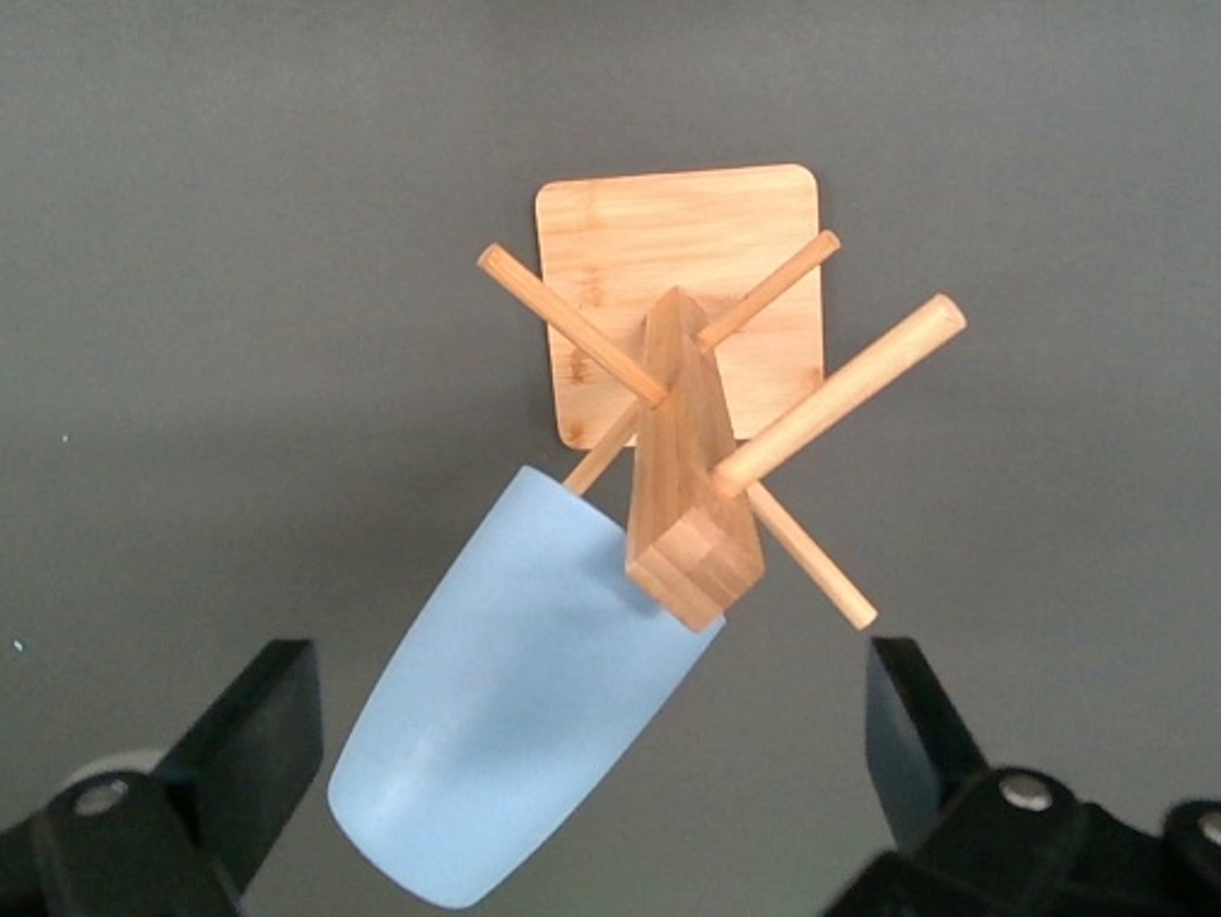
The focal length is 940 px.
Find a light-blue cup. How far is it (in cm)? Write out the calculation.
Pixel: (536, 662)
Opposite edges: (376, 863), (624, 545)
Span in the image = √((624 - 376)² + (863 - 545)²) = 403 px
True span ≈ 10.4 cm
Depth = focal length × true span / span in the image = 940 × 10.4 / 403 = 24.3 cm
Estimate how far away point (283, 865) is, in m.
0.646
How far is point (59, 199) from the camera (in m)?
0.557
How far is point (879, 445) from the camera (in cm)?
57.7
